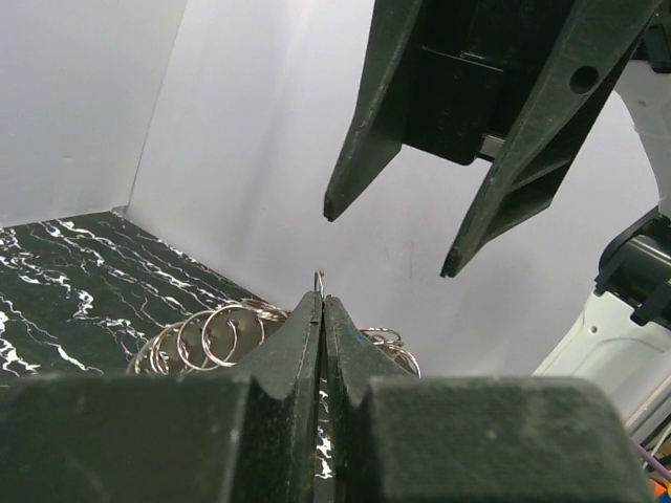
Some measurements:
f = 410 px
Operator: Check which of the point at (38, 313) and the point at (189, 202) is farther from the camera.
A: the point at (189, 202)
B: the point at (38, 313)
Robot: A
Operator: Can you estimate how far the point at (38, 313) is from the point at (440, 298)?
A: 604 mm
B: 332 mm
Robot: A
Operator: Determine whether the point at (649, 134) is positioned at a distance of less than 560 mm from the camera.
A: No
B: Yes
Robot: B
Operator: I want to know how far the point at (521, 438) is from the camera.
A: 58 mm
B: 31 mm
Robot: B
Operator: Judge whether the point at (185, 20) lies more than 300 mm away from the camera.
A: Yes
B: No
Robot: A
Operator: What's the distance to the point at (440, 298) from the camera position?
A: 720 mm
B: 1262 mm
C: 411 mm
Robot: A
